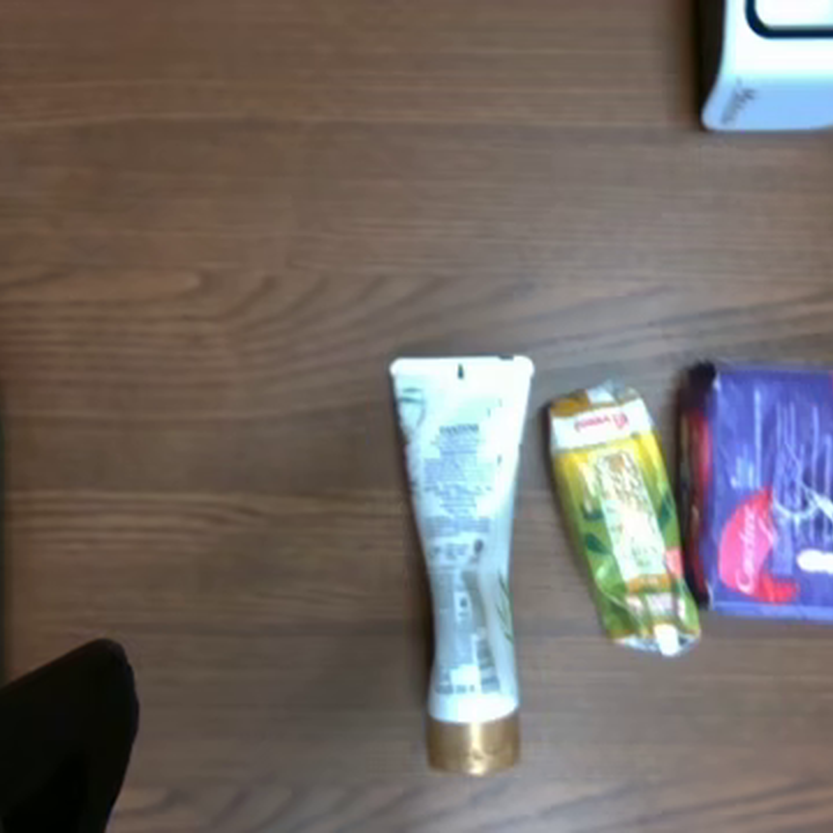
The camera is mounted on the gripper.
**Question:** Which way should I jog the tool to line it up with the purple packet, left or right? Answer in JSON.
**Answer:** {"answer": "right"}

**Question:** If I'm looking through this camera, how far away is the purple packet? I need it in centimetres. Answer in JSON.
**Answer:** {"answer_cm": 37.3}

